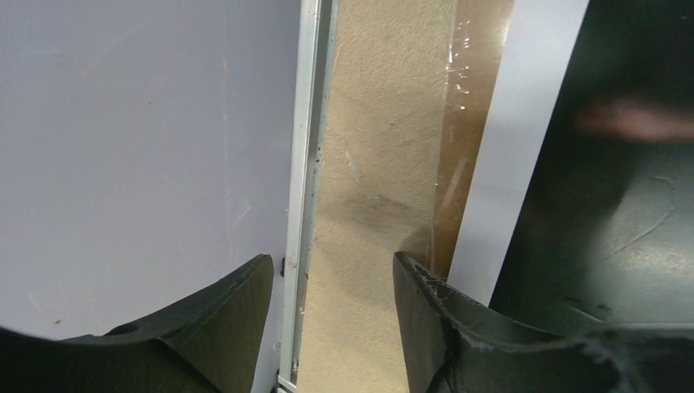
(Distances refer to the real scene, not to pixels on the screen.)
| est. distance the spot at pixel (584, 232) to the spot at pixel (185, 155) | 15.9 cm |
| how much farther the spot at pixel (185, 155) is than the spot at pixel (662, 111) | 7.5 cm |
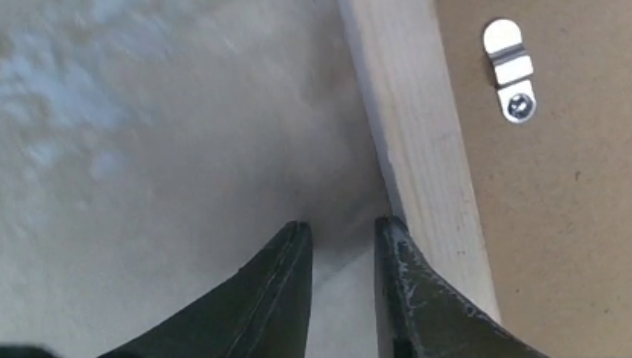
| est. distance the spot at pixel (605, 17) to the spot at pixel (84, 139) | 11.8 cm |
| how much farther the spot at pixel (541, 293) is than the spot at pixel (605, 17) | 2.4 cm |
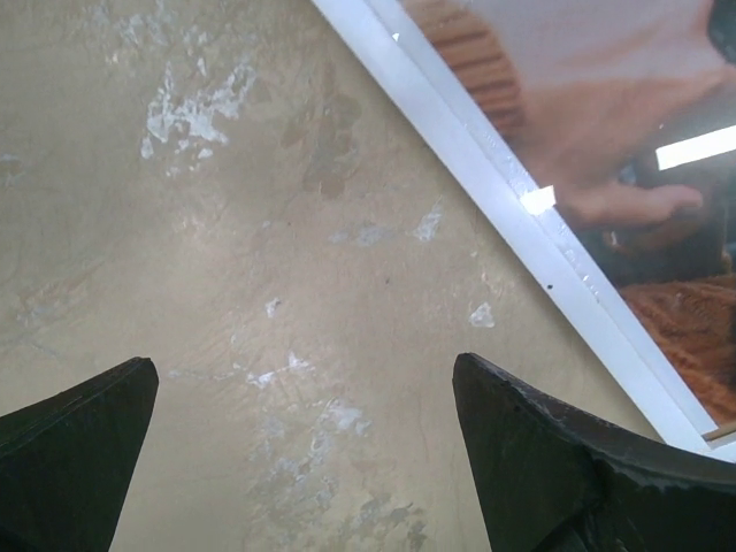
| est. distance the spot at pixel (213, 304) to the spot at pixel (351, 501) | 16.9 cm |
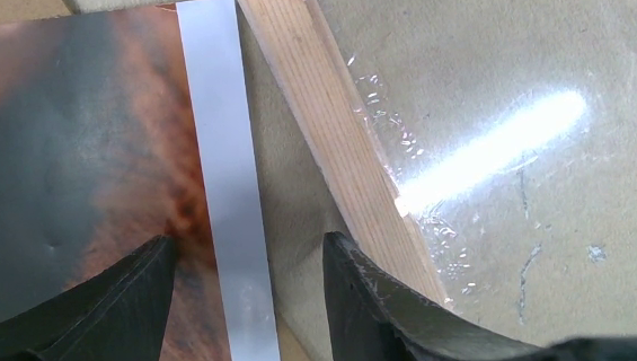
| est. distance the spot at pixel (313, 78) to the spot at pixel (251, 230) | 5.0 cm |
